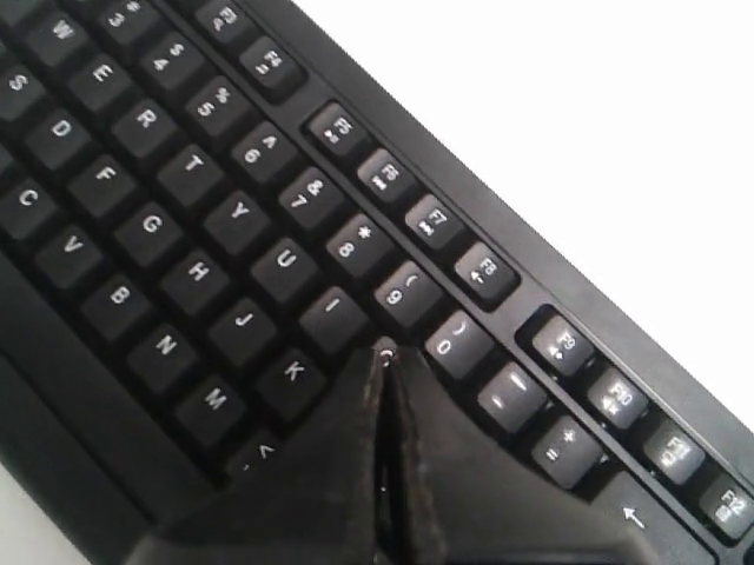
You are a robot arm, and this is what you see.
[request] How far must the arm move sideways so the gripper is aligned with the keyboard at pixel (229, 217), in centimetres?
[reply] 4 cm to the left, approximately.
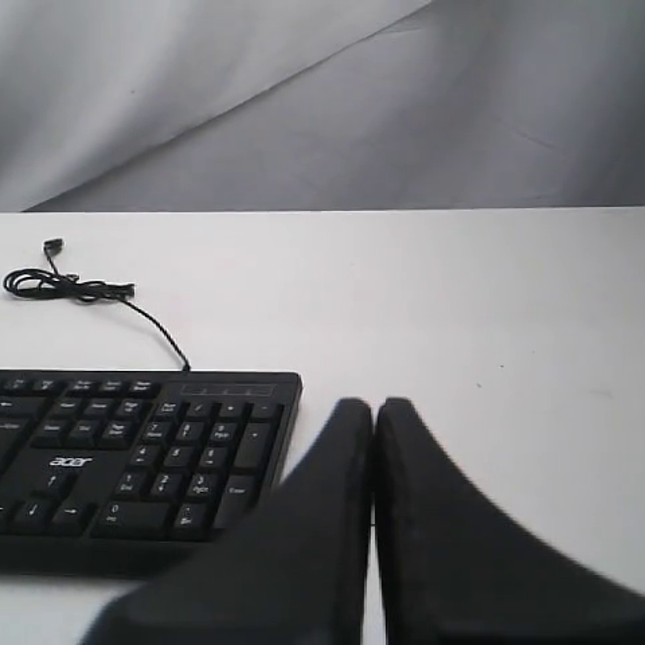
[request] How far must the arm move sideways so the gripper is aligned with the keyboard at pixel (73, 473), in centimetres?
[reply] 15 cm to the left, approximately.
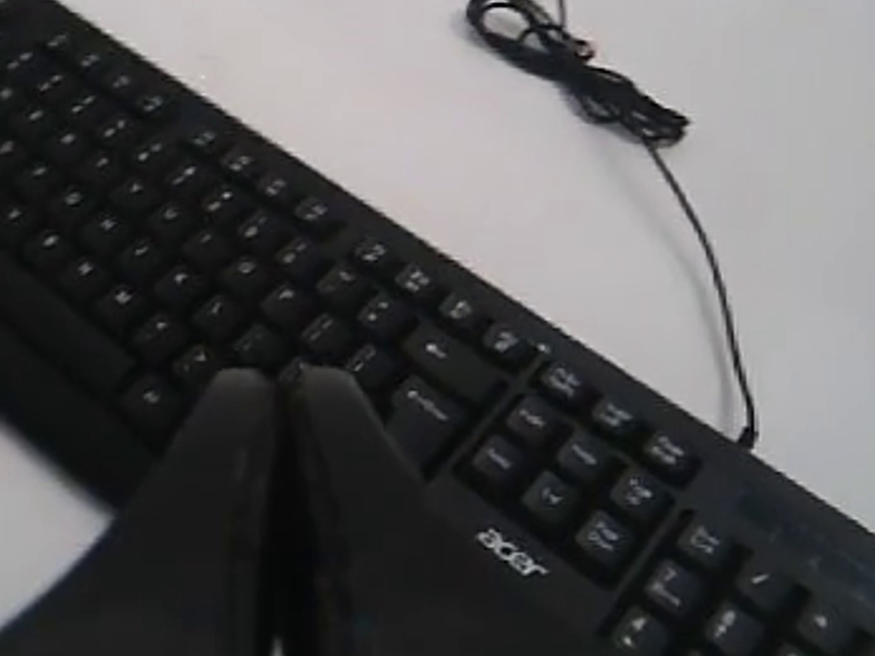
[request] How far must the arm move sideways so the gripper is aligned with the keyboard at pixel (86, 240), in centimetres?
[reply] 6 cm to the left, approximately.
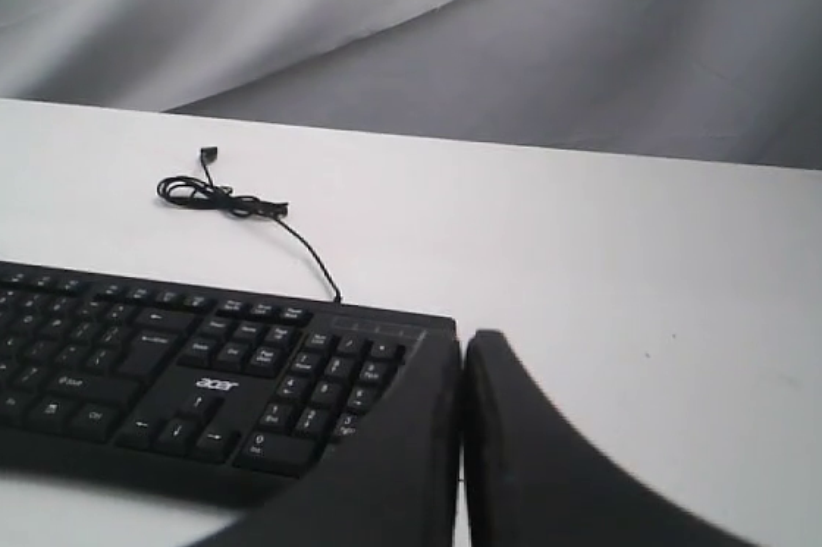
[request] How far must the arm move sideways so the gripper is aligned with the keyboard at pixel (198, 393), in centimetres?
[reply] 13 cm to the left, approximately.
